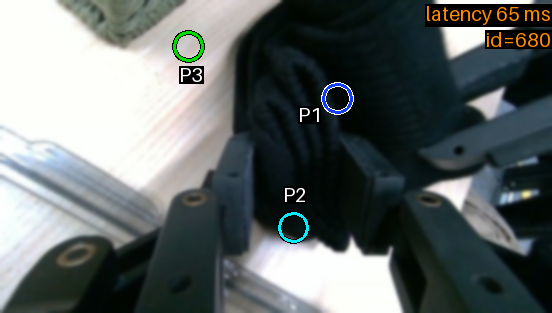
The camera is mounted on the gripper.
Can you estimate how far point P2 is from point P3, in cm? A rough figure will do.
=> about 8 centimeters
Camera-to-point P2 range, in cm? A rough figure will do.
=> about 10 centimeters
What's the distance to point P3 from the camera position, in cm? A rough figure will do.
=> about 12 centimeters
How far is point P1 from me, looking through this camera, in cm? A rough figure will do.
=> about 9 centimeters
